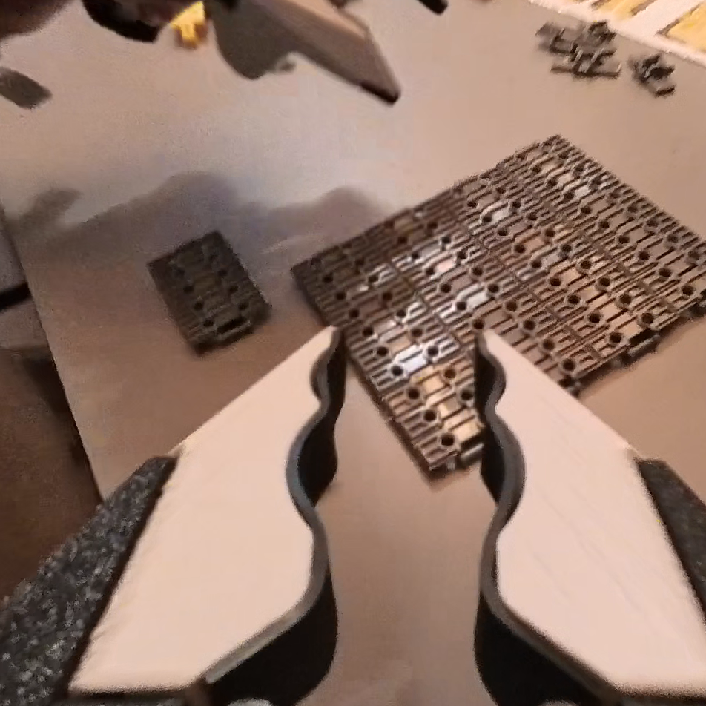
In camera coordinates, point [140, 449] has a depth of 24 cm.
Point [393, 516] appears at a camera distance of 20 cm.
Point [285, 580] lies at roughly 7 cm from the camera.
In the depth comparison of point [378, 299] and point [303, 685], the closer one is point [303, 685].
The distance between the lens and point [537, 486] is 9 cm.
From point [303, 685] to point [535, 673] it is 3 cm.
